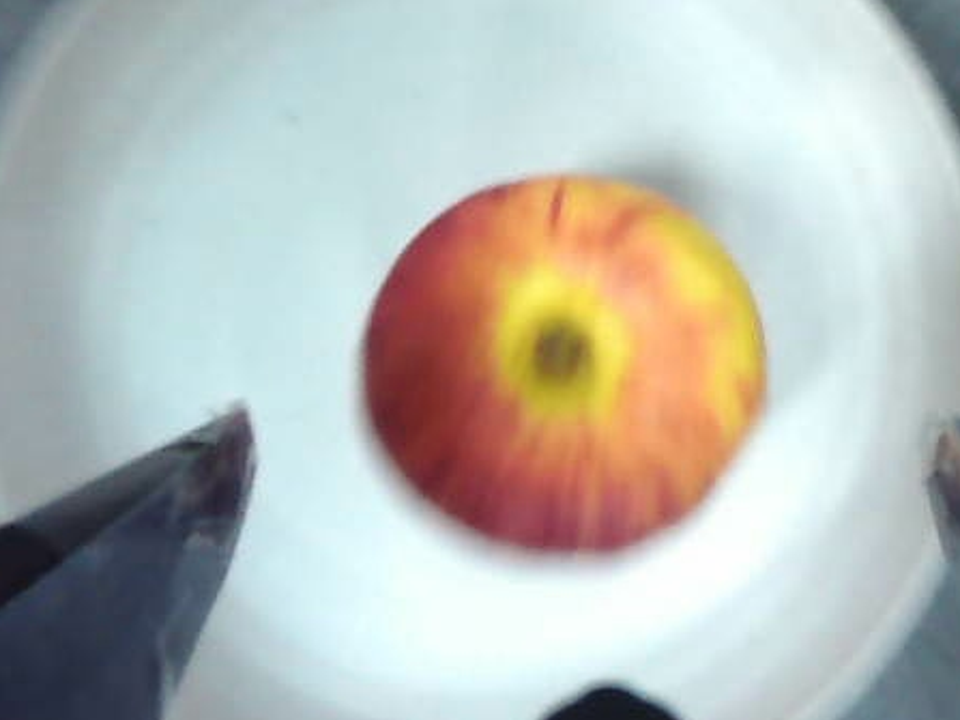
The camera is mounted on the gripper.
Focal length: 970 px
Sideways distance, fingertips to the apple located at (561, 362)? 0.5 cm to the left
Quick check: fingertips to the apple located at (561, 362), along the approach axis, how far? approx. 1.6 cm
